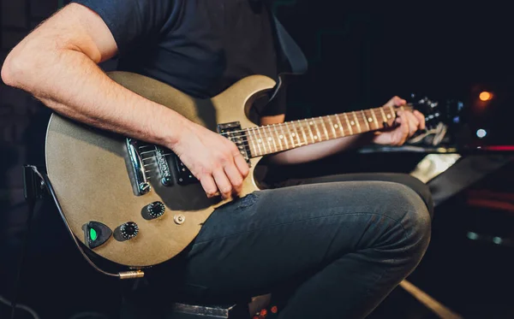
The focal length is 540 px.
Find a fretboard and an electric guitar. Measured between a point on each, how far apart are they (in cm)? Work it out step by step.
Fretboard: at (315, 130), depth ≈ 115.0 cm
Electric guitar: at (155, 181), depth ≈ 93.1 cm
Difference in the image plane ≈ 31.9 cm
Depth difference = 115.0 − 93.1 = 21.9 cm
Straight-line distance = √(difference in the image plane² + depth difference²) = √(31.9² + 21.9²) = 38.7 cm
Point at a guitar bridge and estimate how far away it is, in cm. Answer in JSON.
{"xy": [146, 164], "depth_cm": 92.6}
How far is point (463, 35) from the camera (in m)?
1.600
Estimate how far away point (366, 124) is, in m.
1.266
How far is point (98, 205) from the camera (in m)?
0.876
